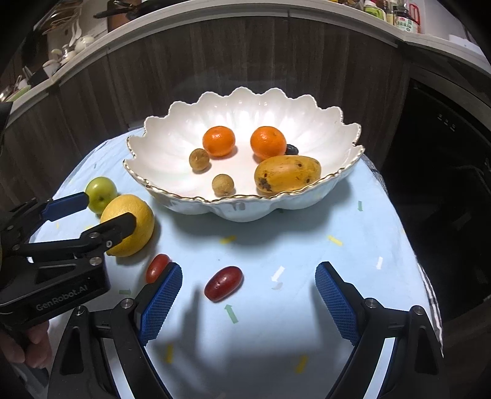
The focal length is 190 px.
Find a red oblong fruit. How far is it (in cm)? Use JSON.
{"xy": [223, 283], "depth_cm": 13.3}
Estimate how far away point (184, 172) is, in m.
0.231
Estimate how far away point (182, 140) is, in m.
0.270
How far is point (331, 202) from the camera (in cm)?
19.4
